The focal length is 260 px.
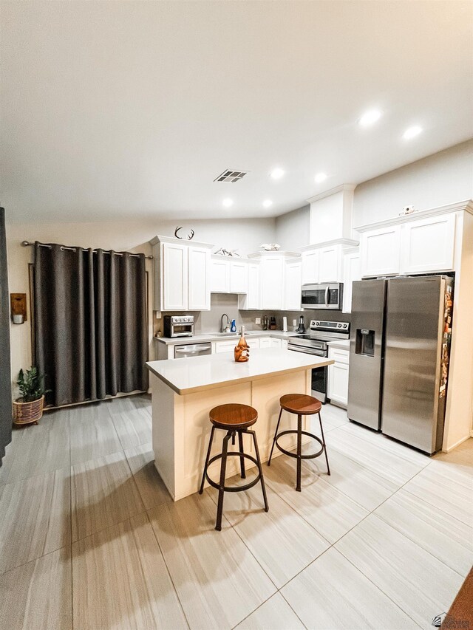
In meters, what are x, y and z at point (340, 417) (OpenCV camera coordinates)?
(1.34, 1.33, 3.36)

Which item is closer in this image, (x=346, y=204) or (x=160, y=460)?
(x=160, y=460)

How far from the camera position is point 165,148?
2209 mm

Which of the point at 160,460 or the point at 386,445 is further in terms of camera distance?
the point at 386,445

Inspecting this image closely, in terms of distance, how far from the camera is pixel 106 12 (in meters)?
1.13

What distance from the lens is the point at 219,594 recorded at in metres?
1.32

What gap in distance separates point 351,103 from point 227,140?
1.01 meters

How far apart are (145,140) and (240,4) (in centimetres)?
111

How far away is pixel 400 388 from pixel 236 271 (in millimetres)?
3158

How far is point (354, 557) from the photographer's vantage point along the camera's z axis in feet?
4.97

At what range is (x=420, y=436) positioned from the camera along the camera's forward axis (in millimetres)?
2582

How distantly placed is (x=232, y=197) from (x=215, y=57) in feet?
7.66

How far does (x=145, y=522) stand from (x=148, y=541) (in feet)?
0.50

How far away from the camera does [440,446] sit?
2.63m

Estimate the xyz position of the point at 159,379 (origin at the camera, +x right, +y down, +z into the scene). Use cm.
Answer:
(-62, 52, 208)

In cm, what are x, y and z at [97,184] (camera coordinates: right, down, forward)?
(-140, -131, 260)

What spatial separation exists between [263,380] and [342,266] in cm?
244

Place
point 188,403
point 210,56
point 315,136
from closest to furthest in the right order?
point 210,56 < point 188,403 < point 315,136

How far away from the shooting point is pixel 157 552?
1532 mm

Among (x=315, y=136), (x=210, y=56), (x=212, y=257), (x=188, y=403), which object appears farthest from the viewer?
(x=212, y=257)

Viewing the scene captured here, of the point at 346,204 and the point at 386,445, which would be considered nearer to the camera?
the point at 386,445

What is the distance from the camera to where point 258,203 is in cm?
429

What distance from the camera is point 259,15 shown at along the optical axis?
127 cm
